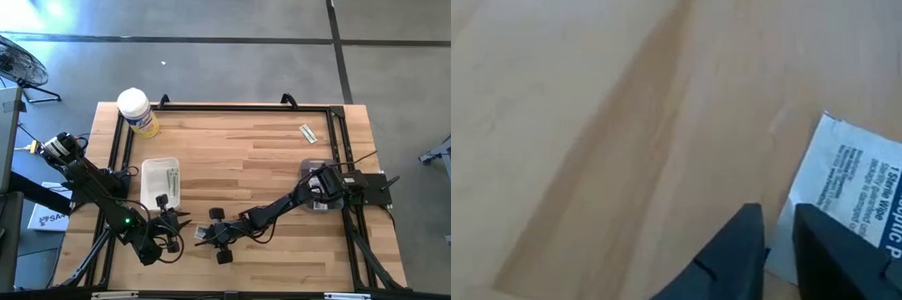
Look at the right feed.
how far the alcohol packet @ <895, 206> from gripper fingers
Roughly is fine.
0.03 meters

